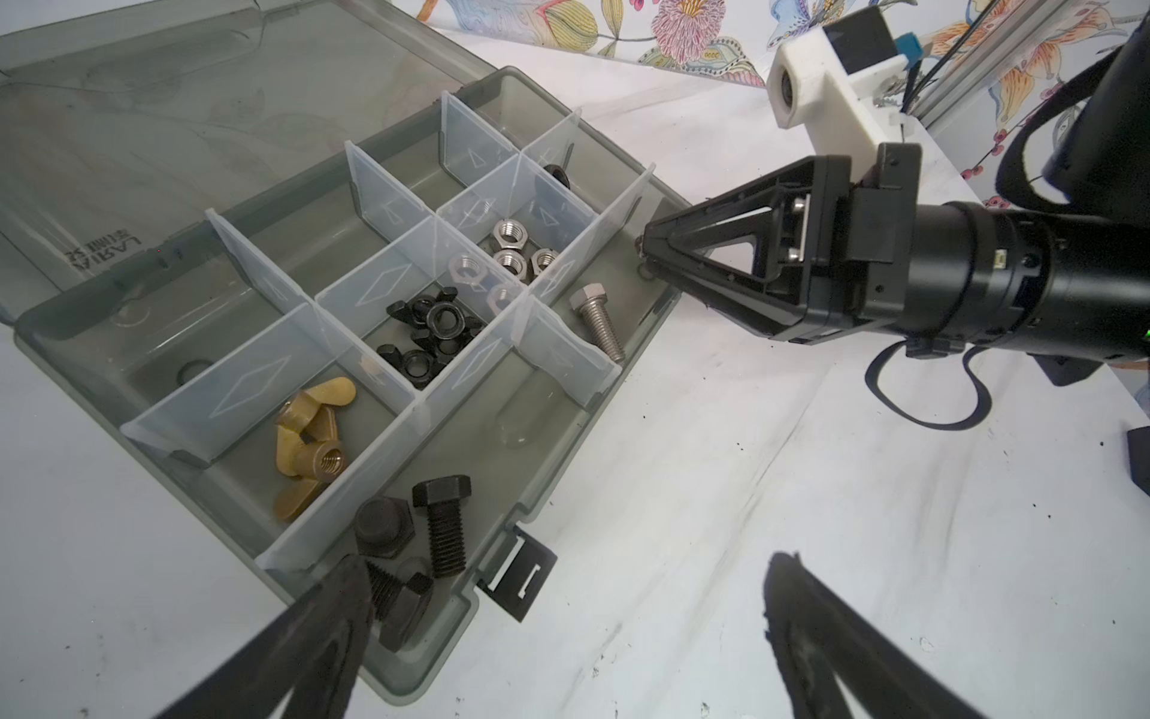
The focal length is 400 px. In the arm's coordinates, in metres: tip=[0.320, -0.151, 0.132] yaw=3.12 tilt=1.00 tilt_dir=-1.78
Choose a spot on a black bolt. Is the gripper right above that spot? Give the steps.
Black bolt: pixel (441, 492)
Spot straight below the gripper: (509, 585)
Error right in the picture ≈ -0.032 m
Error up in the picture ≈ 0.035 m
Picture right, in the arm's axes = (cos(yaw), sin(yaw)) = (cos(3.12), sin(3.12)) = (-1.000, 0.022)
Picture up, in the arm's axes = (-sin(yaw), cos(yaw)) = (-0.022, -1.000)
Move = error right × picture right + error up × picture up = -0.032 × (-1.000, 0.022) + 0.035 × (-0.022, -1.000) = (0.031, -0.036) m
New position = tip + move = (0.320, -0.151) + (0.031, -0.036) = (0.351, -0.187) m
Distance to move = √(0.031² + (-0.036)²) = 0.048 m
Lined up (within 0.02 m)? 0.048 ≥ 0.02, so no
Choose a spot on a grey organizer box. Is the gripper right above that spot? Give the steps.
Grey organizer box: pixel (249, 301)
Spot straight below the gripper: (509, 585)
Error right in the picture ≈ -0.145 m
Error up in the picture ≈ 0.130 m
Picture right, in the arm's axes = (cos(yaw), sin(yaw)) = (cos(3.12), sin(3.12)) = (-1.000, 0.022)
Picture up, in the arm's axes = (-sin(yaw), cos(yaw)) = (-0.022, -1.000)
Move = error right × picture right + error up × picture up = -0.145 × (-1.000, 0.022) + 0.130 × (-0.022, -1.000) = (0.142, -0.133) m
New position = tip + move = (0.320, -0.151) + (0.142, -0.133) = (0.462, -0.284) m
Distance to move = √(0.142² + (-0.133)²) = 0.195 m
Lined up (within 0.02 m)? 0.195 ≥ 0.02, so no
